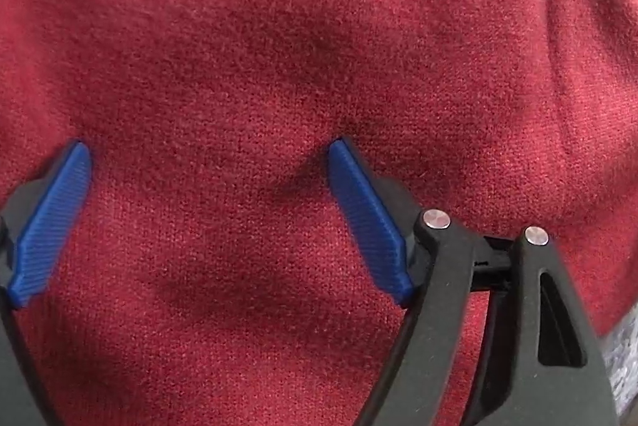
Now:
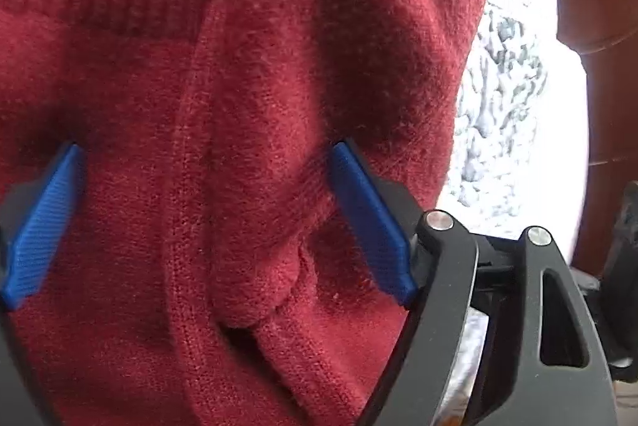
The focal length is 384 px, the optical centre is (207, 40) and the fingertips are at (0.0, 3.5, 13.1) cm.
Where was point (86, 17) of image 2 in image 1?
out of view
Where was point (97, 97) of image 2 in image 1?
[405, 16]
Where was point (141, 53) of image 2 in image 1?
out of view
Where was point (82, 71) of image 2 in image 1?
out of view
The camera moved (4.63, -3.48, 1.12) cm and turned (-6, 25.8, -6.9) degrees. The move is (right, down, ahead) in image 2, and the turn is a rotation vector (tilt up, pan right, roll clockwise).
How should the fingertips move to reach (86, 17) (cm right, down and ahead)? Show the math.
Match in image 1: out of view, so can't triangulate
Depth by eye ≈ 11.8 cm
Right of the camera = (x − centre x) × depth / focal length = (86 − 207) × 11.8 / 384 = -3.7 cm
Down from the camera = (y − centre y) × depth / focal length = (17 − 40) × 11.8 / 384 = -0.7 cm
Offset = (right, down, depth) − fingertips = (-3.7, -0.7, 11.8) − (0.0, 3.5, 13.1) = (-3.7, -4.2, -1.3) cm
Is that point where the fingertips would close? no
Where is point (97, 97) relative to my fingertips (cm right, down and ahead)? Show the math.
Match in image 1: (405, 16)
Lens distortion: too large to triangulate
Depth by eye ≈ 11.8 cm
Right of the camera = (x − centre x) × depth / focal length = (97 − 207) × 11.8 / 384 = -3.4 cm
Down from the camera = (y − centre y) × depth / focal length = (97 − 40) × 11.8 / 384 = 1.8 cm
Offset = (right, down, depth) − fingertips = (-3.4, 1.8, 11.8) − (0.0, 3.5, 13.1) = (-3.4, -1.7, -1.3) cm
Is that point where the fingertips would close? no
